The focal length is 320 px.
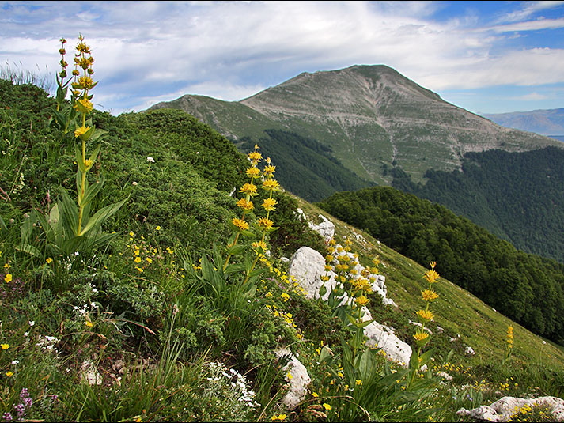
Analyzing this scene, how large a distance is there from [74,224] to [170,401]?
7.74 ft

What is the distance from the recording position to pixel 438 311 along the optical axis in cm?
2403

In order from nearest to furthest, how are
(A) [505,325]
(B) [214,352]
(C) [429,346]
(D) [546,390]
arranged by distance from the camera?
1. (B) [214,352]
2. (D) [546,390]
3. (C) [429,346]
4. (A) [505,325]

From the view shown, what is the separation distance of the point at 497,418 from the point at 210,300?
3820 mm

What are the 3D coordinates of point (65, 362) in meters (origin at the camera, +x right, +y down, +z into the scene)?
(-1.78, 1.24, 2.60)

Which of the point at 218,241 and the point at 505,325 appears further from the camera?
the point at 505,325

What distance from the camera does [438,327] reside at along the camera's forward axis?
17546 mm

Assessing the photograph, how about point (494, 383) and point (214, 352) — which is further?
point (494, 383)

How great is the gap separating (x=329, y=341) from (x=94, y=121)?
7762mm

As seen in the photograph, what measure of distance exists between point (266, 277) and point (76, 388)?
3255mm

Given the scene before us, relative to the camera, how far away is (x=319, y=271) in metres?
8.27

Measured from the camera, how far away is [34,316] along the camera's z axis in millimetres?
2800

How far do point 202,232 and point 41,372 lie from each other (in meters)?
3.60

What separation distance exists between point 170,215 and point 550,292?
264ft

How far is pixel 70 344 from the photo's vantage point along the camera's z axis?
9.33 feet

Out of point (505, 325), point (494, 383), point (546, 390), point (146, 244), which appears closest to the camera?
point (146, 244)

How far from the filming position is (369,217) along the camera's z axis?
60718 millimetres

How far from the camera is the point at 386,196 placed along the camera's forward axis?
6577cm

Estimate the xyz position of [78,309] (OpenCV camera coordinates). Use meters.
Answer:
(-1.95, 0.94, 3.05)

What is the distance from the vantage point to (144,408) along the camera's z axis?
235cm

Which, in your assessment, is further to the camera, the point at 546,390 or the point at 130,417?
the point at 546,390

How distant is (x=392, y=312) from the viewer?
12054 mm

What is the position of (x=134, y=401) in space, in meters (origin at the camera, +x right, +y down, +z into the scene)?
(-1.09, 1.41, 2.36)
